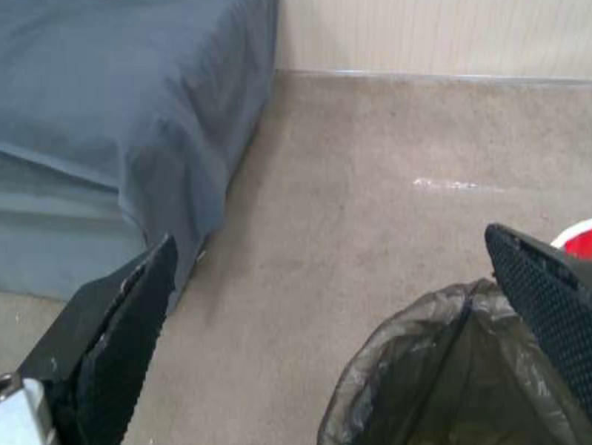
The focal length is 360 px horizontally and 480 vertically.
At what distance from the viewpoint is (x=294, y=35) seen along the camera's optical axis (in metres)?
1.079

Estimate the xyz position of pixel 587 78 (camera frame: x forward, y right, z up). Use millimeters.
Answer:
(929, 760, 281)

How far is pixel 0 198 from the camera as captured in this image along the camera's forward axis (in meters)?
0.500

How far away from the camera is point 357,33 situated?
103.2 centimetres

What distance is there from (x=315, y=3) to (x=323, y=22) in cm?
4.5

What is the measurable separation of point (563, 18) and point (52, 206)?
1134 mm

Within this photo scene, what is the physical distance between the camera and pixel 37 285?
54.6 cm

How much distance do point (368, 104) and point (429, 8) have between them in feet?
0.790

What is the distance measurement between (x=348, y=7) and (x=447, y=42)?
28.0 cm

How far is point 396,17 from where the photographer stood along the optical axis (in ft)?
3.240

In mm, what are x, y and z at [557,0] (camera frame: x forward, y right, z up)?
(876, 643, 409)

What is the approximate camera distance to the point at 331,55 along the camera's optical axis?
1.076m

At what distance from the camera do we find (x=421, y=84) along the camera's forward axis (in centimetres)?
102.9

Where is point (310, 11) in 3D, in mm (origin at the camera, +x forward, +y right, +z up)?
(1039, 42, 454)

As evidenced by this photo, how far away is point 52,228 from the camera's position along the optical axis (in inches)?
19.43

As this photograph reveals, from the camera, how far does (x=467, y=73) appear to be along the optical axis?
0.998 metres
